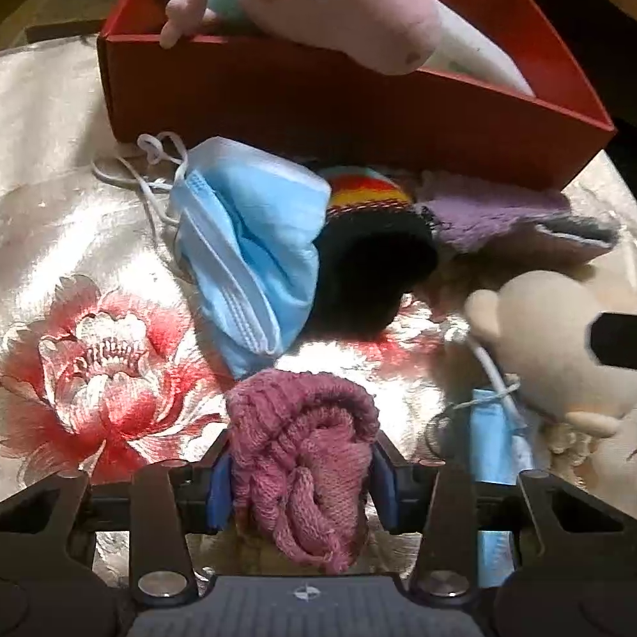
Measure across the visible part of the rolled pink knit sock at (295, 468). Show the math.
Physical span ~ 3.5 cm
Endpoints: (230, 458), (366, 479)
Span in the image = sqrt((366 - 230)**2 + (479 - 458)**2) = 138 px
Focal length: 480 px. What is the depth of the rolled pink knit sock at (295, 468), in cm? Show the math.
Depth = focal length * physical span / span in the image = 480 * 3.5 / 138 = 12.2 cm
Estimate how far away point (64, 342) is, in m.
0.18
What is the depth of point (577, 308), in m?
0.17
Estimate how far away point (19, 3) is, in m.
0.58
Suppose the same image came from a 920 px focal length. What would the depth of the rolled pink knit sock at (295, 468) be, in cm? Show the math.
Depth = focal length * physical span / span in the image = 920 * 3.5 / 138 = 23.3 cm
